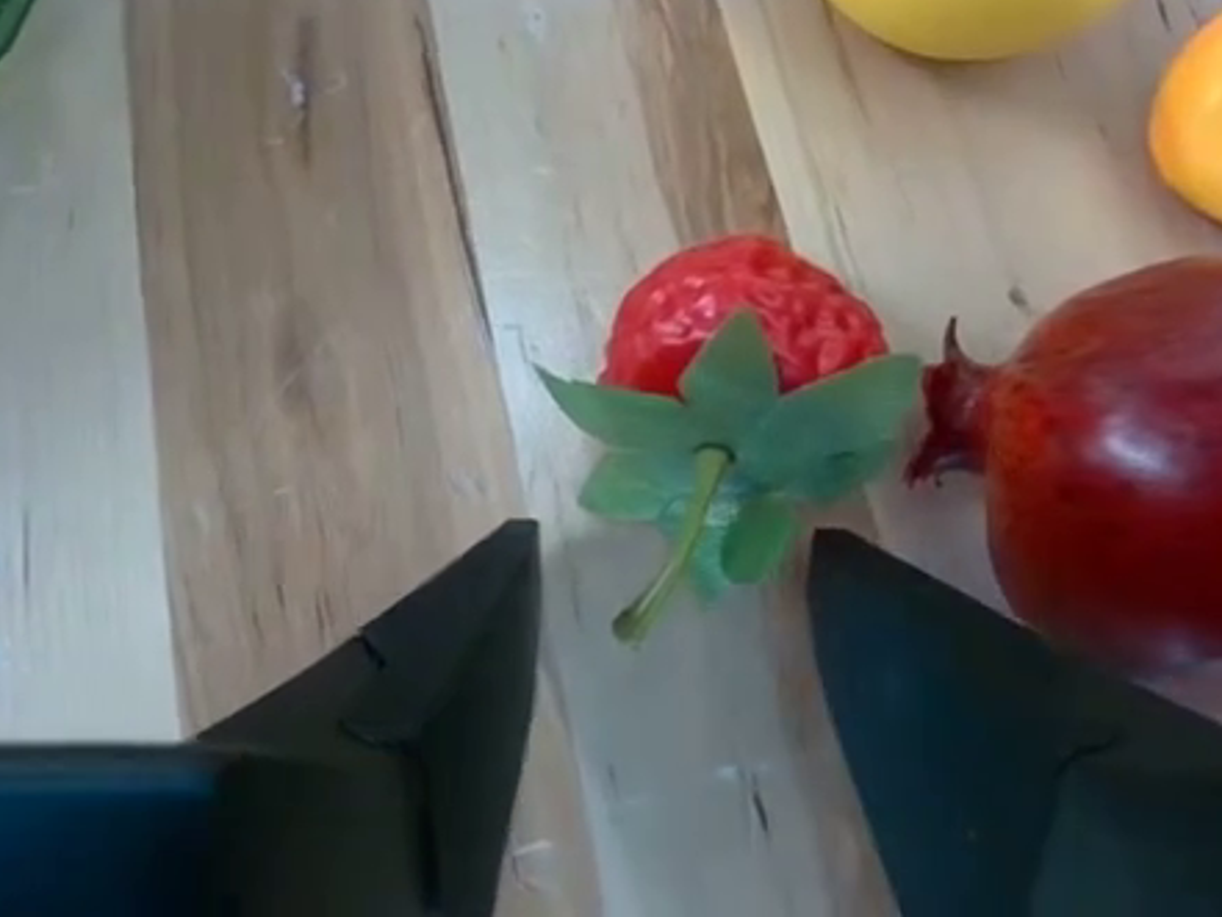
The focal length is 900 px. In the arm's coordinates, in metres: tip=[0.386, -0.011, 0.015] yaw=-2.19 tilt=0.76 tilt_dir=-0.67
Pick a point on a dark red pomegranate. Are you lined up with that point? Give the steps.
Dark red pomegranate: at (1220, 430)
Going straight down, the gripper lands at: (684, 583)
Gap right in the image ≈ 0.045 m
Gap up in the image ≈ 0.005 m
Image right, in the arm's axes = (cos(yaw), sin(yaw)) = (cos(-2.19), sin(-2.19)) = (-0.580, -0.814)
Image up, in the arm's axes = (-sin(yaw), cos(yaw)) = (0.814, -0.580)
Move = gap right × image right + gap up × image up = 0.045 × (-0.580, -0.814) + 0.005 × (0.814, -0.580) = (-0.022, -0.040) m
Goal = tip + move = (0.386, -0.011) + (-0.022, -0.040) = (0.364, -0.051) m
Length of the move = √((-0.022)² + (-0.040)²) = 0.046 m
Lined up (within 0.02 m)? 0.046 ≥ 0.02, so no
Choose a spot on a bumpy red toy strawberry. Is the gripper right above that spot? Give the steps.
Bumpy red toy strawberry: at (746, 403)
Going straight down, the gripper lands at: (684, 583)
Gap right in the image ≈ 0.003 m
Gap up in the image ≈ 0.011 m
Image right, in the arm's axes = (cos(yaw), sin(yaw)) = (cos(-2.19), sin(-2.19)) = (-0.580, -0.814)
Image up, in the arm's axes = (-sin(yaw), cos(yaw)) = (0.814, -0.580)
Move = gap right × image right + gap up × image up = 0.003 × (-0.580, -0.814) + 0.011 × (0.814, -0.580) = (0.007, -0.009) m
Goal = tip + move = (0.386, -0.011) + (0.007, -0.009) = (0.393, -0.020) m
Length of the move = √(0.007² + (-0.009)²) = 0.011 m
Lined up (within 0.02 m)? 0.011 < 0.02, so yes
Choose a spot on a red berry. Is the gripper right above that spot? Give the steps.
Red berry: at (741, 270)
Going straight down, the gripper lands at: (684, 583)
Gap right in the image ≈ 0.003 m
Gap up in the image ≈ 0.025 m
Image right, in the arm's axes = (cos(yaw), sin(yaw)) = (cos(-2.19), sin(-2.19)) = (-0.580, -0.814)
Image up, in the arm's axes = (-sin(yaw), cos(yaw)) = (0.814, -0.580)
Move = gap right × image right + gap up × image up = 0.003 × (-0.580, -0.814) + 0.025 × (0.814, -0.580) = (0.019, -0.017) m
Goal = tip + move = (0.386, -0.011) + (0.019, -0.017) = (0.405, -0.028) m
Length of the move = √(0.019² + (-0.017)²) = 0.025 m
Lined up (within 0.02 m)? 0.025 ≥ 0.02, so no
